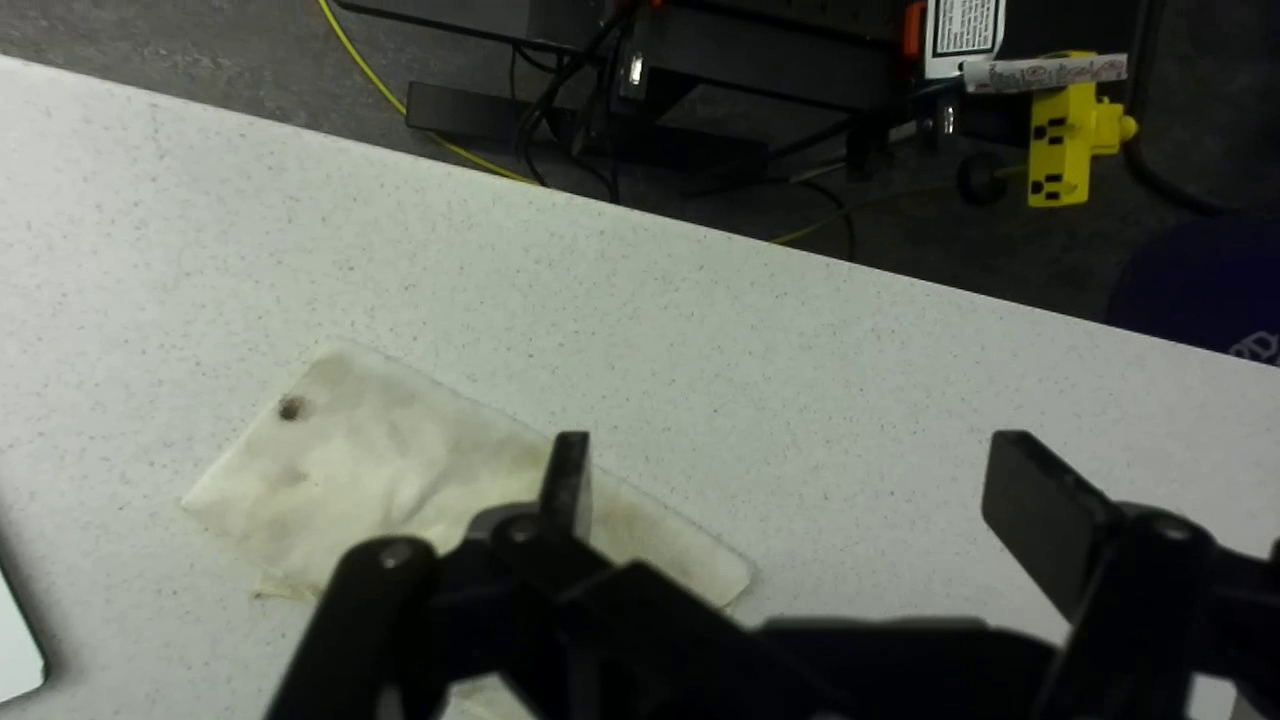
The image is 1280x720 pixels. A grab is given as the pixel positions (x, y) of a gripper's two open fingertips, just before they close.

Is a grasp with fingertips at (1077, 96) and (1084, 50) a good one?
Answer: Yes

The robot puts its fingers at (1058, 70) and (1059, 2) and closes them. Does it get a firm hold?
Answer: No

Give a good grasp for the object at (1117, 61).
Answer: [[1076, 100], [1080, 41]]

